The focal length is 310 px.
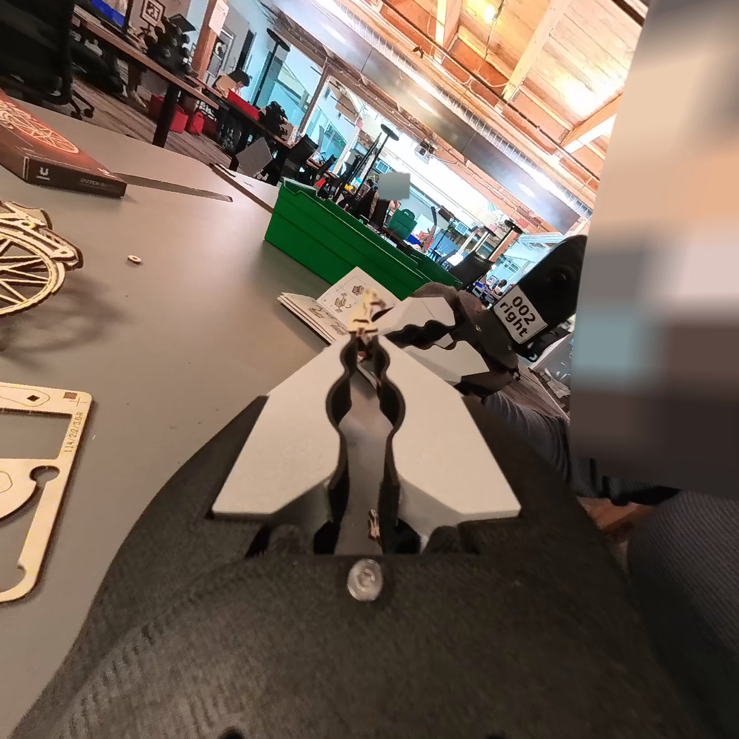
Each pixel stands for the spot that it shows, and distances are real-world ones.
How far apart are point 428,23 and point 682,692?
6.97m

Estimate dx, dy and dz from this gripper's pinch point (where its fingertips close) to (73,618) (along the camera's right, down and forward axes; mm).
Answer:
(-97, 96, -51)

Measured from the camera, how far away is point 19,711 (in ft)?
0.28

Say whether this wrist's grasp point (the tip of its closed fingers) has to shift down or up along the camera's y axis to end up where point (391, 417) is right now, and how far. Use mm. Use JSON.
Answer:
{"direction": "down", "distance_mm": 32}

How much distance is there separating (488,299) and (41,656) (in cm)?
524.5

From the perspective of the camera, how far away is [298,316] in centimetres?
37.9

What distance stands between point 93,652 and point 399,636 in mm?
45

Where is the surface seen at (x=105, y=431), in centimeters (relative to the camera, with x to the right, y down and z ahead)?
(-12.8, 3.0, 15.0)

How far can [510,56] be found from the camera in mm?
4344

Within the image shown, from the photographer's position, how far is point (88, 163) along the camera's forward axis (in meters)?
0.32

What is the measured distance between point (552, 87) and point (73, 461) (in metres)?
6.33

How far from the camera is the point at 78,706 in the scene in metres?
0.04

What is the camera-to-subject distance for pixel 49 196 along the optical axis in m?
0.27

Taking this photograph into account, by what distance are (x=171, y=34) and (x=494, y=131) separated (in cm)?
451.2

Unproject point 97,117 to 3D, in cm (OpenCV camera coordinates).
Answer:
(-238.0, -220.1, 271.4)

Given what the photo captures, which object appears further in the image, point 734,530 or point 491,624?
point 734,530

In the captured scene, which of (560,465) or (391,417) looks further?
(560,465)

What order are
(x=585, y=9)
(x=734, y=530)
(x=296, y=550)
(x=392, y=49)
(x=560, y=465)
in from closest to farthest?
(x=296, y=550) < (x=734, y=530) < (x=560, y=465) < (x=585, y=9) < (x=392, y=49)

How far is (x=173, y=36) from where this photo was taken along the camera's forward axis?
2.37 meters

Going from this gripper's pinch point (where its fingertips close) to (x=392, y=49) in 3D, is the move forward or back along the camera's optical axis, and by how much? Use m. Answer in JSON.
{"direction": "forward", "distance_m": 4.622}

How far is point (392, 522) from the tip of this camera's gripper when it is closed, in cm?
12.9

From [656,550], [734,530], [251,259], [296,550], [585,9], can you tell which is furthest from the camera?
[585,9]

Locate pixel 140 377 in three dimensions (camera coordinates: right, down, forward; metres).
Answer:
(-0.136, 0.005, 0.185)

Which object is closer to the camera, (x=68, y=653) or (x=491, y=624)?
(x=491, y=624)

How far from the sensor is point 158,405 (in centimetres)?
17.9

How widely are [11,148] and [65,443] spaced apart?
30.0 centimetres

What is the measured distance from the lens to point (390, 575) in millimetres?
51
